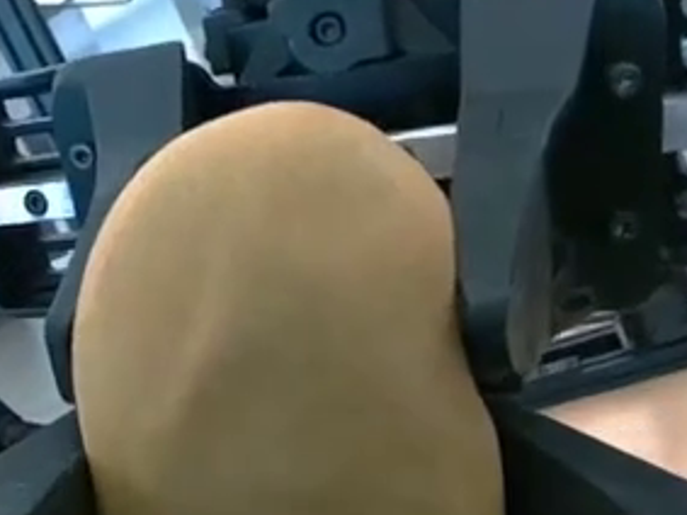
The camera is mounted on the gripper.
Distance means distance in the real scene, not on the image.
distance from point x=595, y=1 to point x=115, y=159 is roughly 0.081 metres
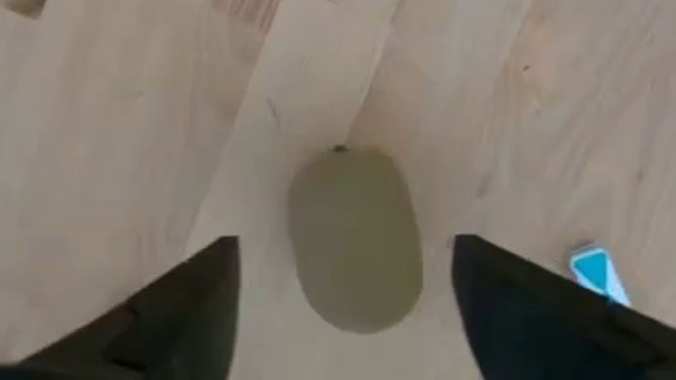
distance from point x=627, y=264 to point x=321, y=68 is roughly 0.155 metres
